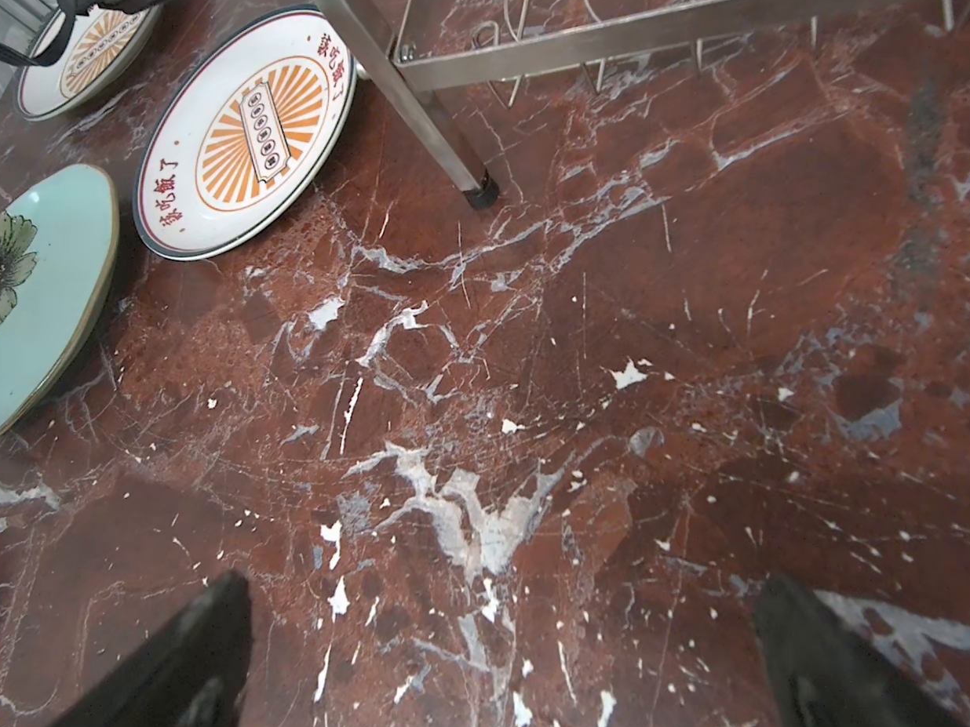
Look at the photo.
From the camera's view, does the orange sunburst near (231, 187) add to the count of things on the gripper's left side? yes
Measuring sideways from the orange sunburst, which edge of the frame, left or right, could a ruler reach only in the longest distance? right
